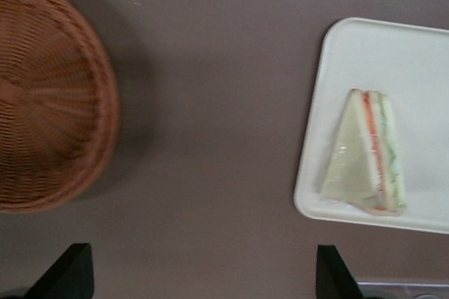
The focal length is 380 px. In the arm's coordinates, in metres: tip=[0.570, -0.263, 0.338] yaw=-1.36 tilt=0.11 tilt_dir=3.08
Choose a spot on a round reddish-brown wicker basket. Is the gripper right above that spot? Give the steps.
Round reddish-brown wicker basket: pixel (20, 107)
Going straight down, the gripper lands at: (232, 98)
Gap right in the image ≈ -0.262 m
Gap up in the image ≈ -0.006 m
Image right, in the arm's axes = (cos(yaw), sin(yaw)) = (cos(-1.36), sin(-1.36)) = (0.209, -0.978)
Image up, in the arm's axes = (-sin(yaw), cos(yaw)) = (0.978, 0.209)
Move = gap right × image right + gap up × image up = -0.262 × (0.209, -0.978) + (-0.006) × (0.978, 0.209) = (-0.061, 0.255) m
Goal = tip + move = (0.570, -0.263) + (-0.061, 0.255) = (0.509, -0.008) m
Length of the move = √((-0.061)² + 0.255²) = 0.262 m
Lined up (within 0.02 m)? 0.262 ≥ 0.02, so no
